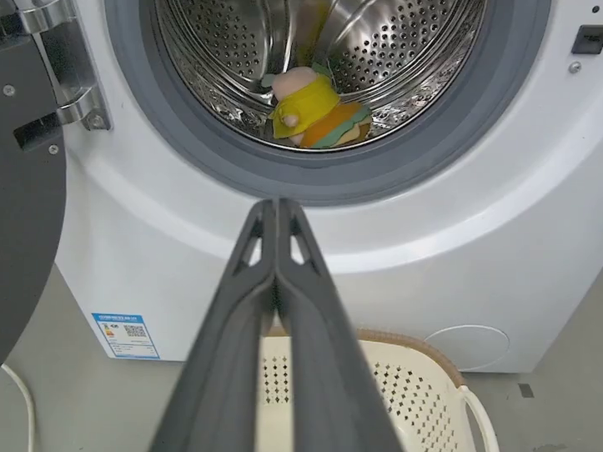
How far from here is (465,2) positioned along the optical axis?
61.1 centimetres

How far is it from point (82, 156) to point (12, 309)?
14.6 cm

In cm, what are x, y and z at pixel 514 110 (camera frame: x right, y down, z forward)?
(18.0, -9.8, 34.4)

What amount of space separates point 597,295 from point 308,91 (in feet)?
1.973

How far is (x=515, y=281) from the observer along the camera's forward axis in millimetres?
455

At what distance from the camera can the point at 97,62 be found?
327mm

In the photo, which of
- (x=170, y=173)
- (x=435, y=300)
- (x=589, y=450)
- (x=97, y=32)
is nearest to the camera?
(x=97, y=32)

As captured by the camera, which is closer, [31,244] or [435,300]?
[31,244]

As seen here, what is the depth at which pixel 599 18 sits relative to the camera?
0.289 metres

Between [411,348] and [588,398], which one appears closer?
[411,348]

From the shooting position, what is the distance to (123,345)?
22.98 inches

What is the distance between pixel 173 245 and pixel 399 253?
244mm

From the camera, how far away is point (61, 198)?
33.7 centimetres

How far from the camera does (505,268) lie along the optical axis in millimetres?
442

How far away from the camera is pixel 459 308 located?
49.1cm

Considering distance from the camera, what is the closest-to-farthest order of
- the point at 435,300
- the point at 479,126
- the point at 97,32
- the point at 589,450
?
the point at 97,32 → the point at 479,126 → the point at 435,300 → the point at 589,450

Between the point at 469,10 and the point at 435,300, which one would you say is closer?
the point at 435,300

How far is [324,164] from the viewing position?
1.473ft

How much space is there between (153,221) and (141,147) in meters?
0.082

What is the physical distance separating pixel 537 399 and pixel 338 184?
0.449 meters

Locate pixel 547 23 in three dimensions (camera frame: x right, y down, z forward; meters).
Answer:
(0.186, -0.153, 0.298)

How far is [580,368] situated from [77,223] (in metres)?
0.712

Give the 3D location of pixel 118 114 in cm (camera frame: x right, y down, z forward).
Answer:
(-16.9, -10.2, 35.9)
